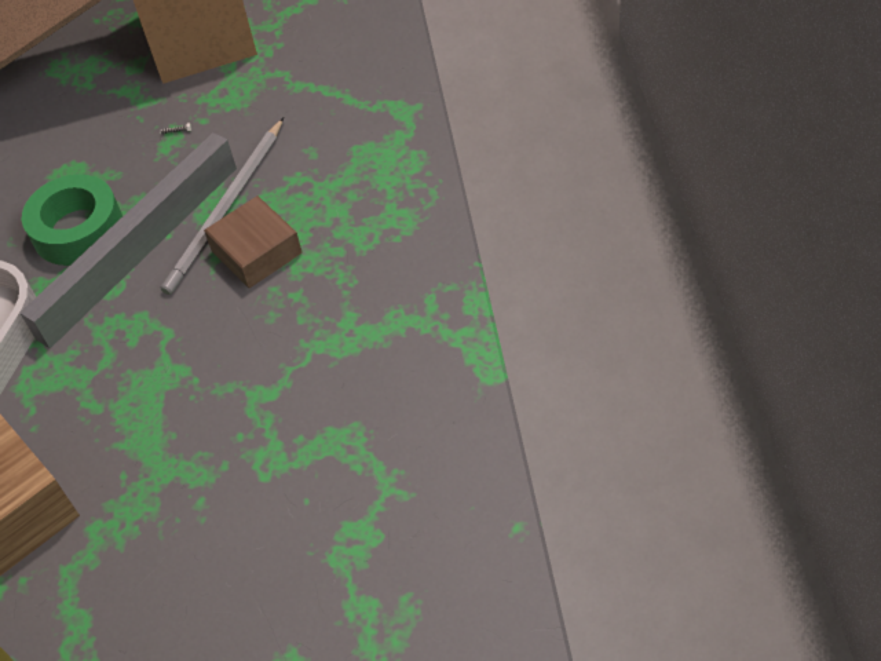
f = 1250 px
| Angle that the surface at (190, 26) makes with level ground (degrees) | 90 |
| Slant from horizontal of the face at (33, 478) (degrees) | 0 |
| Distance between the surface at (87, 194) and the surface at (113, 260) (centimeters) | 5.8 |
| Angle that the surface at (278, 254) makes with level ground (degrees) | 89 |
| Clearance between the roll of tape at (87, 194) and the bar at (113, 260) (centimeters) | 1.1 |
